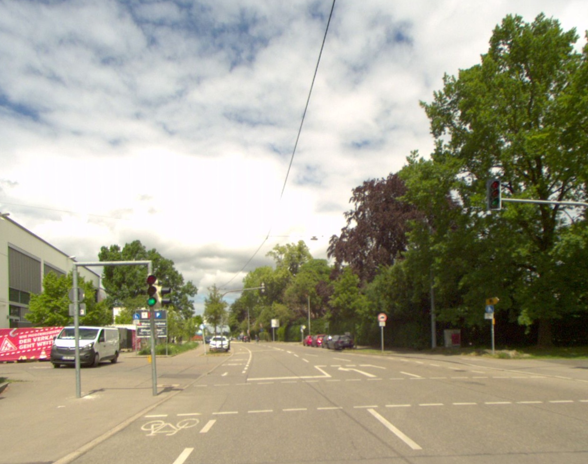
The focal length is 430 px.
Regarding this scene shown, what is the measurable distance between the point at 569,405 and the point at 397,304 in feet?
77.6

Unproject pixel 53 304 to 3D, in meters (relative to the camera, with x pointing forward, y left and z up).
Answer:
(30.89, 17.44, -5.27)

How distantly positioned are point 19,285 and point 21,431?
3440 centimetres

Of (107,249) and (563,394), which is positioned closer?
(563,394)

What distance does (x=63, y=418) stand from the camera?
8.55 m

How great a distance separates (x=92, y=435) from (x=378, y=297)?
1295 inches

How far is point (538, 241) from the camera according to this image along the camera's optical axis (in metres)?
27.2

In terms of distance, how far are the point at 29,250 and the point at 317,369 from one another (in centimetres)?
3258

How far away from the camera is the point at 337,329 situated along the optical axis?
5637cm

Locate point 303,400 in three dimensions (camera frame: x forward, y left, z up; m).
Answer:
(10.01, -0.25, -4.13)

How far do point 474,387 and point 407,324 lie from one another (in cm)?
2245

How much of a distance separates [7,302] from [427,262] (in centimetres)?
3217

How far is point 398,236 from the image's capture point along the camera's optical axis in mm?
48045

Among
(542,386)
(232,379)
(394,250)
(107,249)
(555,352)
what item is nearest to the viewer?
(542,386)

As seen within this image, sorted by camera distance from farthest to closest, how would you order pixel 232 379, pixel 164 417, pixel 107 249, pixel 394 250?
1. pixel 107 249
2. pixel 394 250
3. pixel 232 379
4. pixel 164 417

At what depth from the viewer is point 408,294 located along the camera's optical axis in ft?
112

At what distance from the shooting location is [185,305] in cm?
7231

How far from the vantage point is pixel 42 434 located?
23.2 ft

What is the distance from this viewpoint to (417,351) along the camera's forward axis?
1213 inches

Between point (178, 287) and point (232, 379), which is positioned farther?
point (178, 287)

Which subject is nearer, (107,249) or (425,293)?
(425,293)

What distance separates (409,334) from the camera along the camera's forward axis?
107 feet

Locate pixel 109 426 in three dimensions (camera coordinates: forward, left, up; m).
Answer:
(7.53, 3.51, -3.64)
